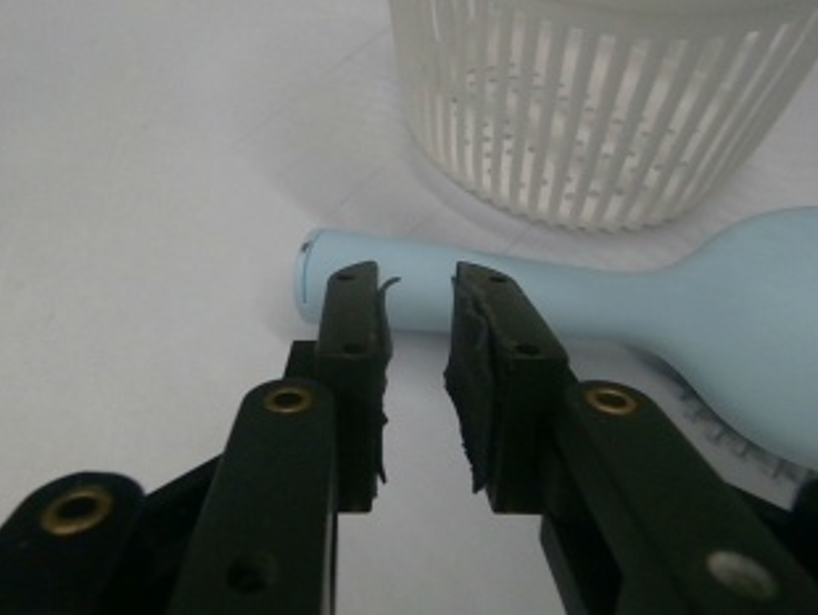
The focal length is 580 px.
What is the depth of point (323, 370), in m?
0.078
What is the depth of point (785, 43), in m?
0.133
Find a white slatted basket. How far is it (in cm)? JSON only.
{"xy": [600, 93], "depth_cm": 14.1}
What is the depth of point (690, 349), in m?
0.141
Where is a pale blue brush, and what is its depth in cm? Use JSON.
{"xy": [785, 318], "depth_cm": 13.2}
